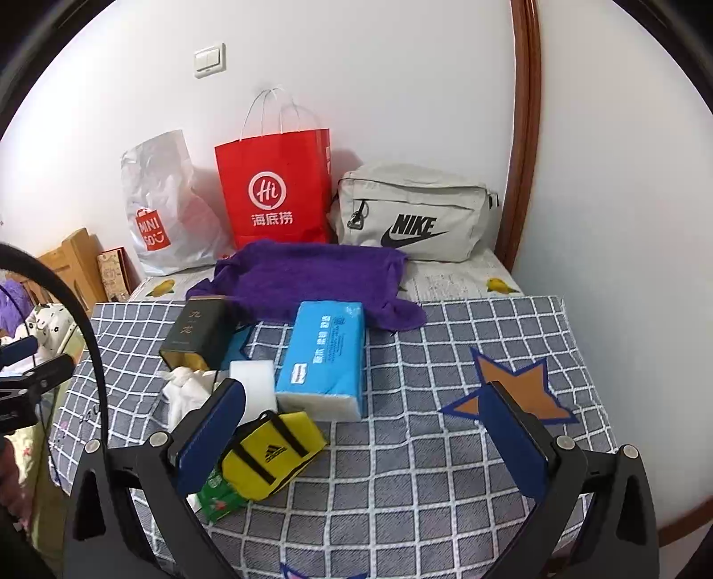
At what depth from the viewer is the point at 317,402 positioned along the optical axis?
271mm

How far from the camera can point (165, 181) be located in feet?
1.351

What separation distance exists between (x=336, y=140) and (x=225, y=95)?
1.064ft

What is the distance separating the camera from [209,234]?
541mm

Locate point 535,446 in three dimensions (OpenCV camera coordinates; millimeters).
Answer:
(51, 42, 61)

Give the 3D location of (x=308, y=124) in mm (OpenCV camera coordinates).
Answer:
(-131, -430, 549)

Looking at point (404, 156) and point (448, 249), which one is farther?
point (404, 156)

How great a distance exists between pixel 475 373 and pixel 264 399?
0.271 m

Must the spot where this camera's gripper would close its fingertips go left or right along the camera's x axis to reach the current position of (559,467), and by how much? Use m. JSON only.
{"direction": "right", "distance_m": 0.053}

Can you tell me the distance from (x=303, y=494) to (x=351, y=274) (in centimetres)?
39.6

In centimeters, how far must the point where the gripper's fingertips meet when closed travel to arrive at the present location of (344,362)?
16.9

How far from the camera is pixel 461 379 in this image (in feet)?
1.112

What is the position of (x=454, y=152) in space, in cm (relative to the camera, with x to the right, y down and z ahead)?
(23.6, -38.8, 60.2)

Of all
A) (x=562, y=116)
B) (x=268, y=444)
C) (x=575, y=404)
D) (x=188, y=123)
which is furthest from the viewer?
(x=188, y=123)

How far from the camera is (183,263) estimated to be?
1.738 feet

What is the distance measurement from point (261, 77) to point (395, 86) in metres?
0.327

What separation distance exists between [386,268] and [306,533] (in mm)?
436

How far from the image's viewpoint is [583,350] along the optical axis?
0.447 metres

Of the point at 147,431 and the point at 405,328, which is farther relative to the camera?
the point at 405,328

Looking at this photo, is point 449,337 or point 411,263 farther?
point 411,263

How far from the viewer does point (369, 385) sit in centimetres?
33.7

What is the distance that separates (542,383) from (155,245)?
2.534 feet

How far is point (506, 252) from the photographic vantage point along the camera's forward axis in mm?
728

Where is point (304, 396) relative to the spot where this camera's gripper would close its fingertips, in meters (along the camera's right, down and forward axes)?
(-0.061, 0.060, 0.137)

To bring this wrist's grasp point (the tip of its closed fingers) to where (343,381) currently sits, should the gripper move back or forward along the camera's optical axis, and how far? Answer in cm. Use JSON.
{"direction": "forward", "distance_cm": 14.7}

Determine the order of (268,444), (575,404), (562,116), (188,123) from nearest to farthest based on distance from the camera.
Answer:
(268,444), (575,404), (562,116), (188,123)

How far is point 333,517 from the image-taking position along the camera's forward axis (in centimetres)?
20.3
